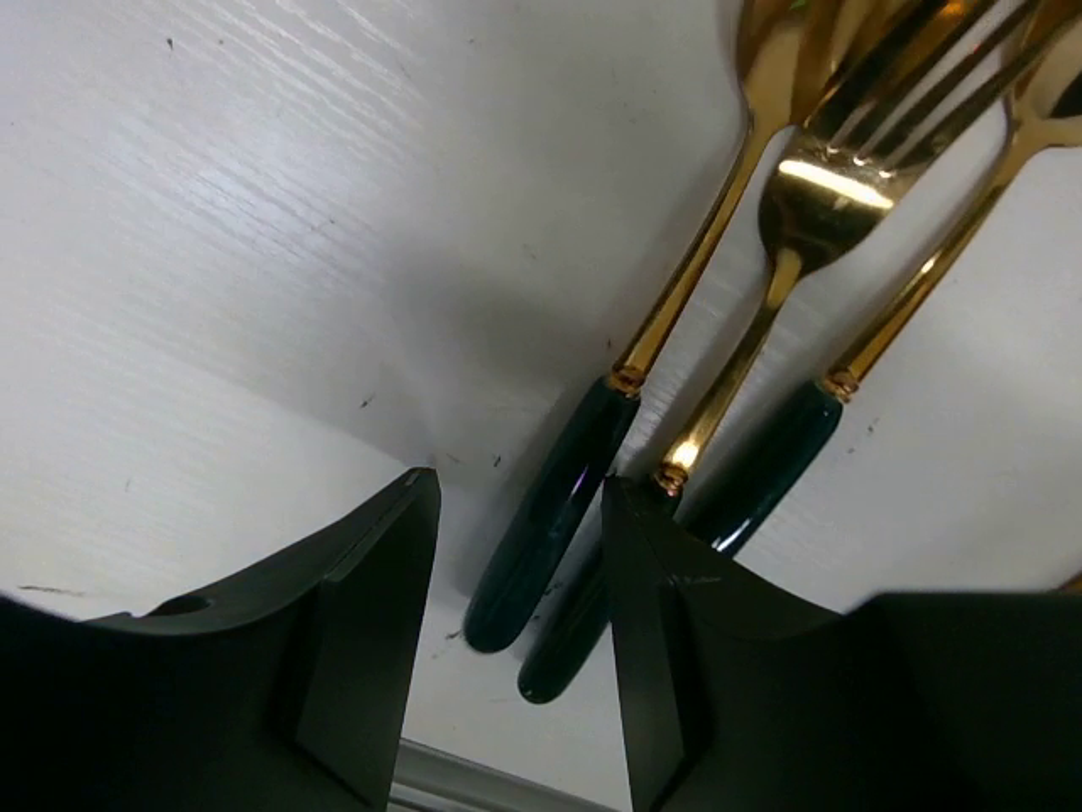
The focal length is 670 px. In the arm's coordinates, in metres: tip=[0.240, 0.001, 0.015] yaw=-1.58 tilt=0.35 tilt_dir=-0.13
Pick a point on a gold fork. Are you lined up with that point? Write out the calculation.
Gold fork: at (854, 161)
Going straight down, the gripper lands at: (514, 471)
Gap right in the picture: about 0.059 m
Gap up in the picture: about 0.070 m
Picture right, in the arm's axes = (cos(yaw), sin(yaw)) = (cos(-1.58), sin(-1.58)) = (-0.009, -1.000)
Picture up, in the arm's axes = (-sin(yaw), cos(yaw)) = (1.000, -0.009)
Move = gap right * picture right + gap up * picture up = 0.059 * (-0.009, -1.000) + 0.070 * (1.000, -0.009) = (0.069, -0.060) m
Goal = tip + move = (0.240, 0.001) + (0.069, -0.060) = (0.309, -0.059) m
Distance to move = sqrt(0.069^2 + (-0.060)^2) = 0.091 m
Lined up (within 0.02 m)? 0.091 >= 0.02, so no
